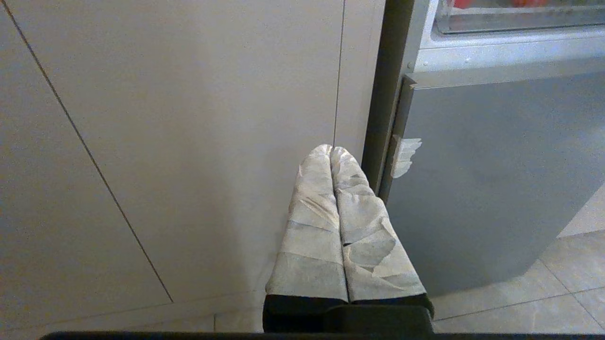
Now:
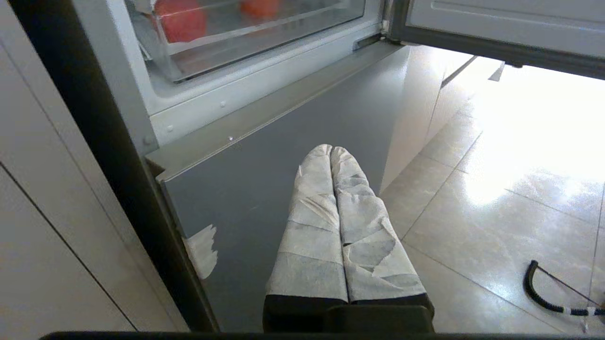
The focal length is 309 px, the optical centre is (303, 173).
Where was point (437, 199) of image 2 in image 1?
hidden
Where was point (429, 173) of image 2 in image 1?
hidden
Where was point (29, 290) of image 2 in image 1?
[227, 151]
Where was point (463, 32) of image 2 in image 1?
out of view
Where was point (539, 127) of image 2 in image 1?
out of view
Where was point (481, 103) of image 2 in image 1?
out of view
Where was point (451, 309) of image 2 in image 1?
[533, 323]
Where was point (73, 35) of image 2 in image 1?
out of view
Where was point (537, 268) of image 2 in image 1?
out of view
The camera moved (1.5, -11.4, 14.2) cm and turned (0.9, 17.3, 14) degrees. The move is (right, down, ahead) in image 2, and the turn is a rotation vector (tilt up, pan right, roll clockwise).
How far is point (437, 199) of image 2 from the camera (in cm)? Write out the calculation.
Match in image 1: hidden, so can't triangulate
Depth: about 144.6 cm
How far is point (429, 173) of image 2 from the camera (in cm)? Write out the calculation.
Match in image 1: hidden, so can't triangulate
Depth: about 158.5 cm
